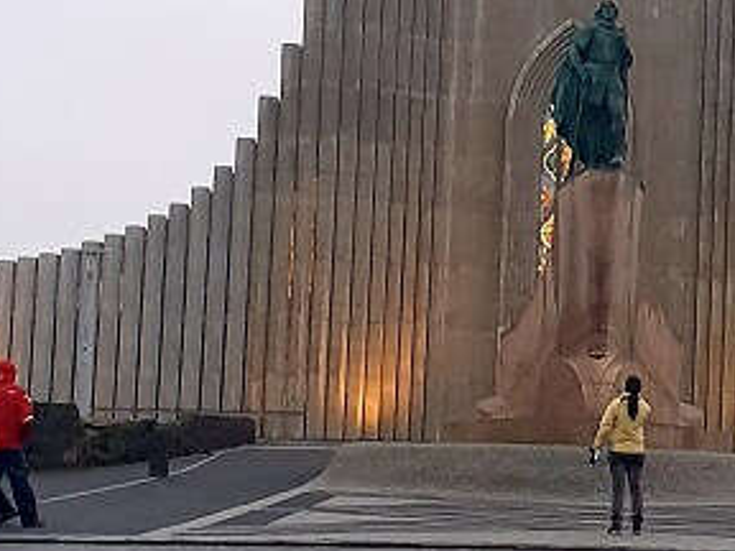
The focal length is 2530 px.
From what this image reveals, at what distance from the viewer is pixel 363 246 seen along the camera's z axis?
2135 inches

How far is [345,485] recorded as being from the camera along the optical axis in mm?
32465

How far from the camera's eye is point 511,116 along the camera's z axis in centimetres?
5421

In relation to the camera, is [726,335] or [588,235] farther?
[726,335]

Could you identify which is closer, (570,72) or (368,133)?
(570,72)

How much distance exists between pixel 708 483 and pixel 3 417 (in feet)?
35.1

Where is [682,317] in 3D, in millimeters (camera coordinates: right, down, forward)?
(6718, 906, 53784)

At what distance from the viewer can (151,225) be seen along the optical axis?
54.7m

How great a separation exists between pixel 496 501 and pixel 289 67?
2559cm

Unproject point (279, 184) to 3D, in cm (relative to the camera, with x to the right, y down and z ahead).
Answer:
(-188, -194, 5430)

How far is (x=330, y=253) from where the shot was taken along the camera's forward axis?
5415 centimetres

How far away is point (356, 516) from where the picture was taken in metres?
26.8

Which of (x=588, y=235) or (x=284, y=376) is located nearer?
(x=588, y=235)

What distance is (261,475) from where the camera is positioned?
37.9 m

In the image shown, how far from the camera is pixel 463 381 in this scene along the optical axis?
2128 inches

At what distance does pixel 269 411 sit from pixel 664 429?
56.9 feet

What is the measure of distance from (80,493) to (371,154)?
949 inches

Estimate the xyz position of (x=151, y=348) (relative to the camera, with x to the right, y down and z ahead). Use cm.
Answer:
(-459, 155, 5465)

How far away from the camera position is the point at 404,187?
54518 millimetres

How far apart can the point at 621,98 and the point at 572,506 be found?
8.19 metres

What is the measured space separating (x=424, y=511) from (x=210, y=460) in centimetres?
1498
